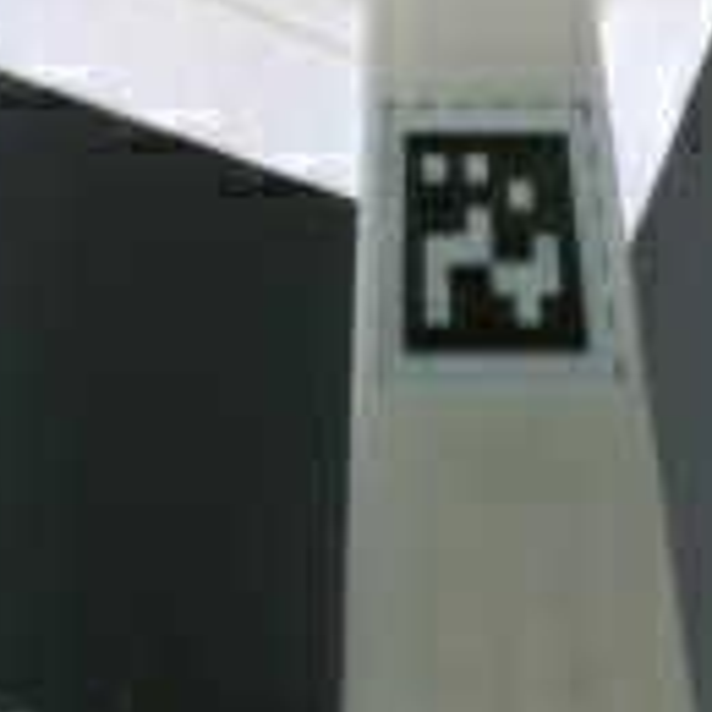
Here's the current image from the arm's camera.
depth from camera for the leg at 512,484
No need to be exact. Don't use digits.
Three inches
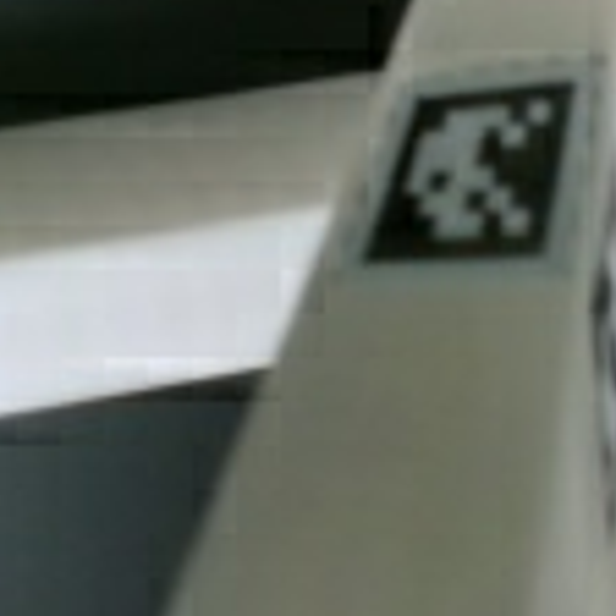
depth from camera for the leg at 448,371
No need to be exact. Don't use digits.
Three inches
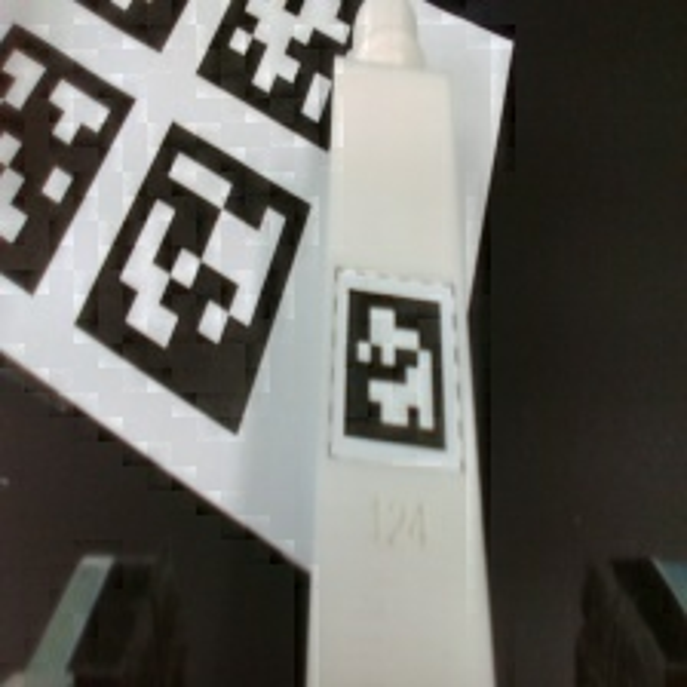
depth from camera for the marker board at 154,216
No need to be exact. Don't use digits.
Six inches
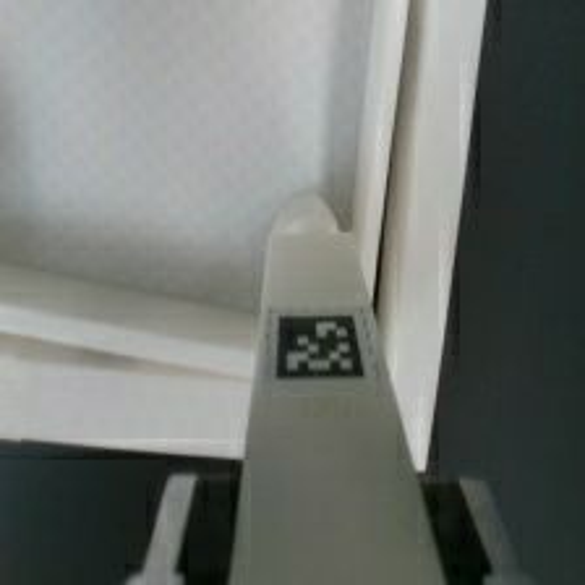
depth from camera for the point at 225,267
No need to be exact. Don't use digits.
Seven inches
